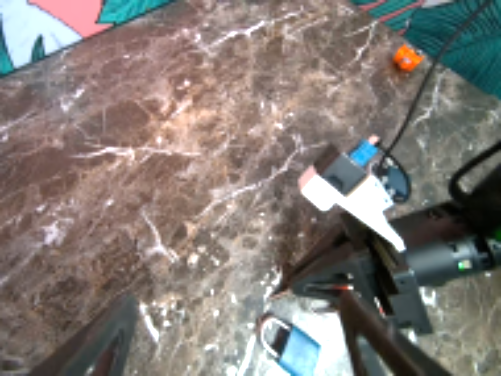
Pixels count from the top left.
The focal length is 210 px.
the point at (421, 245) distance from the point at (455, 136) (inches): 13
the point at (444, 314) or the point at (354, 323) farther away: point at (444, 314)
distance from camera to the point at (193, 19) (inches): 15
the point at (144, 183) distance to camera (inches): 10
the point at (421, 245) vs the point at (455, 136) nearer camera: point at (421, 245)
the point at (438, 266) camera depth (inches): 7
